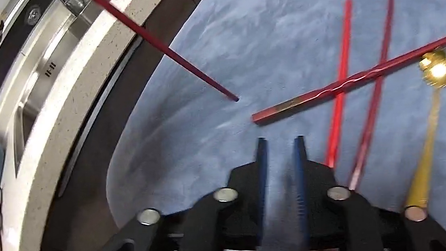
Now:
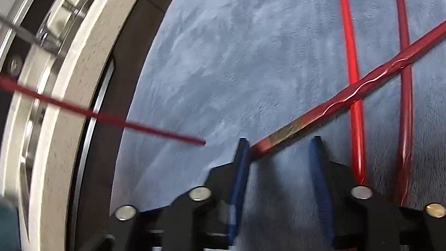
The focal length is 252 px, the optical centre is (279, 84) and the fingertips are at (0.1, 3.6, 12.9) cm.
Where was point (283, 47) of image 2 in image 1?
[296, 49]
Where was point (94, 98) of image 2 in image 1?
[119, 60]
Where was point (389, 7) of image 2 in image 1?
[379, 34]
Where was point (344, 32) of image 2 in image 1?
[342, 45]
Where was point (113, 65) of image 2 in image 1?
[142, 35]
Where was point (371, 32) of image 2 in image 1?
[361, 49]
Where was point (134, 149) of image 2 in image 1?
[152, 106]
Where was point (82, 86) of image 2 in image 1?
[112, 46]
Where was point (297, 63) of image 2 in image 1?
[304, 62]
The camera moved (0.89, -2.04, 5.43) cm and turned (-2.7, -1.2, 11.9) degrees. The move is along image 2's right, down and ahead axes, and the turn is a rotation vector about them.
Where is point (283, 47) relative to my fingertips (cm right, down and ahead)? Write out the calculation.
Same point in image 1: (296, 49)
Lens distortion: small
With the camera's turn undone = (296, 49) rotated by (2.7, 1.2, -11.9) degrees = (293, 33)
Parallax in y = 33 - 47 = -14 px
Pixels from centre = 33 - 84 = -51 px
Depth = (focal length * move down - pixels from centre * move ahead) / parallax = (252 * (-2.04) - (-51) * 5.43) / (-14) = (-514.08 - (-276.93)) / (-14) = -237.15 / (-14) = 16.9 cm
Right of the camera = (x - centre x) * depth / focal length = (283 - 279) * 16.9 / 252 = 0.3 cm
Down from the camera = (y - centre y) * depth / focal length = (47 - 84) * 16.9 / 252 = -2.5 cm
Offset = (right, down, depth) - fingertips = (0.3, -2.5, 16.9) - (0.1, 3.6, 12.9) = (0.2, -6.1, 4.0) cm
Is that point where the fingertips would close? no
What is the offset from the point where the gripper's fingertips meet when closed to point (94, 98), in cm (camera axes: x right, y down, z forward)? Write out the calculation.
Same point in image 1: (119, 60)
Lens distortion: too large to triangulate
Estimated depth ~ 25.1 cm
Right of the camera ~ -23.1 cm
Down from the camera ~ 1.8 cm
Offset = (right, down, depth) - fingertips = (-23.1, 1.8, 25.1) - (0.1, 3.6, 12.9) = (-23.2, -1.8, 12.2) cm
Is that point where the fingertips would close? no
